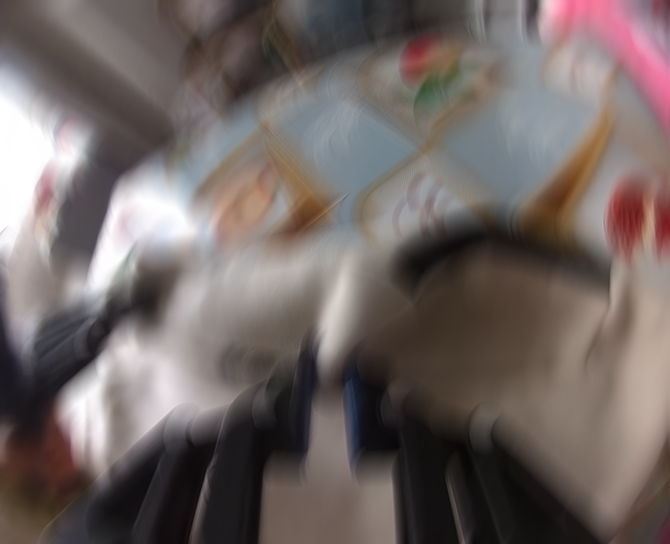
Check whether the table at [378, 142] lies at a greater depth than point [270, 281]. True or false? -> True.
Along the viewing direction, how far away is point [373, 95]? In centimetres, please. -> Approximately 22.2 cm.
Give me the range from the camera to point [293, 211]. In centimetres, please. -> Approximately 21.1 cm.
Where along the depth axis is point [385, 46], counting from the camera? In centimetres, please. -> Approximately 98.3 cm.
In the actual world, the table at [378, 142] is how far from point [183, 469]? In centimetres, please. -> Approximately 22.2 cm.
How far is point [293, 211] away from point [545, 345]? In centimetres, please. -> Approximately 18.3 cm.
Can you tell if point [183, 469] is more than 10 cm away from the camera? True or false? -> False.
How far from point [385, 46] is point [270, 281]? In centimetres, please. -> Approximately 133.9 cm.
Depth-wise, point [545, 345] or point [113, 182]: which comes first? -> Point [545, 345].
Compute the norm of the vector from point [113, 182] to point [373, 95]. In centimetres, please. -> Approximately 134.7 cm.
